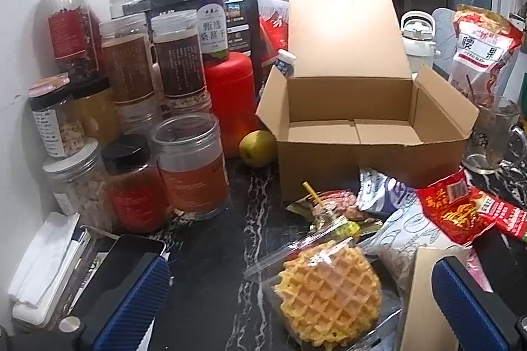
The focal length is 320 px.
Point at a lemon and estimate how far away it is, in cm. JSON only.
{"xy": [257, 151], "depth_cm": 44.4}
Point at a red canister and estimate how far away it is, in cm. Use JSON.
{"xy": [231, 87], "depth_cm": 43.6}
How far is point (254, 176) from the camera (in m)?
0.456
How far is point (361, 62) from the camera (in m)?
0.559
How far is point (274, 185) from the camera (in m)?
0.435
